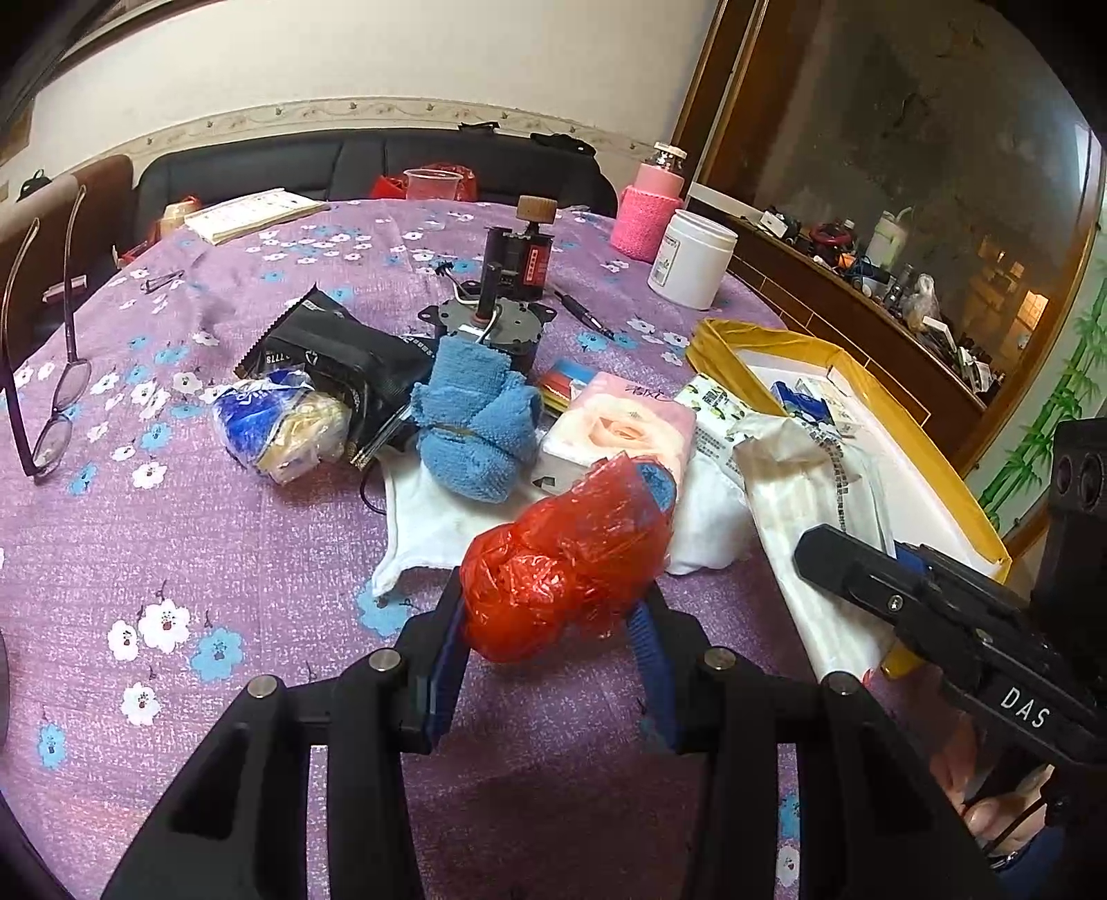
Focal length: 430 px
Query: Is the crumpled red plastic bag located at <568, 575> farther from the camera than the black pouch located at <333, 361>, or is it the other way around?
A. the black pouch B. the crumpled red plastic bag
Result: A
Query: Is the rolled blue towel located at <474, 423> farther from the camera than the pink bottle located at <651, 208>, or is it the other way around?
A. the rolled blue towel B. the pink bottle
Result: B
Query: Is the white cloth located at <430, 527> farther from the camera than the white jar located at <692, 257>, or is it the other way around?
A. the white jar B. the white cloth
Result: A
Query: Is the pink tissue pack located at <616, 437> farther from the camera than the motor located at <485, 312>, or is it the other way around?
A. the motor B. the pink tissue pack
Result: A
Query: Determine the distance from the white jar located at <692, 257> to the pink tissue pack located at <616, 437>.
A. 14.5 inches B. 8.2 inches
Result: A
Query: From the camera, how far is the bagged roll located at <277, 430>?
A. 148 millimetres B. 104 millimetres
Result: A
